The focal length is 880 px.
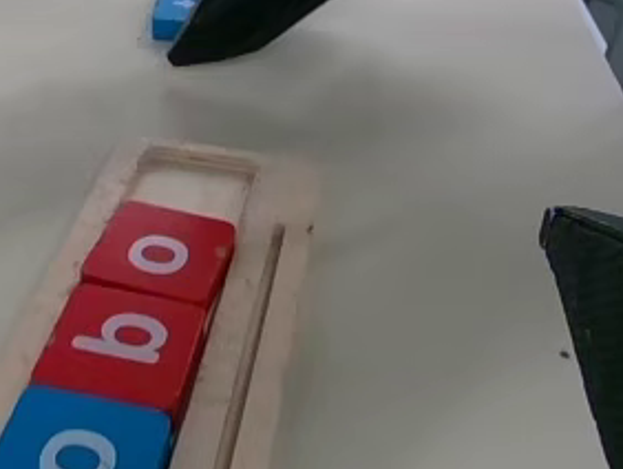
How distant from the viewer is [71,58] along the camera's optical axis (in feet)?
0.900

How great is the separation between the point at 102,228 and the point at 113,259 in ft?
0.063

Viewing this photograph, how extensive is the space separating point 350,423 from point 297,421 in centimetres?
1.0

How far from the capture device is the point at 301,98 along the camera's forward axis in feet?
0.859

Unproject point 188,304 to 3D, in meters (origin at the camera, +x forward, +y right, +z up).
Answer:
(0.185, -0.026, -0.015)

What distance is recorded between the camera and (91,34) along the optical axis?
11.16 inches

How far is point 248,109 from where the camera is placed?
26.0 centimetres

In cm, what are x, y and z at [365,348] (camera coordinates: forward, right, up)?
(19.2, 1.1, -2.4)

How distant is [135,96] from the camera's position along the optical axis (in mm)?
263

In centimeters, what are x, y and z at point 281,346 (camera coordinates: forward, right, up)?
(18.5, -0.7, -2.3)

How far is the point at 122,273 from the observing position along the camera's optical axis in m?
0.190

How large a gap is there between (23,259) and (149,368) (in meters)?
0.055

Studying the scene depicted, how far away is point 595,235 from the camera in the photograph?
9.7 centimetres

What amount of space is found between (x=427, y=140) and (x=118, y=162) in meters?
0.090

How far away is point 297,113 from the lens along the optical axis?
259 mm

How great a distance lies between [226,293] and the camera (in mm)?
195
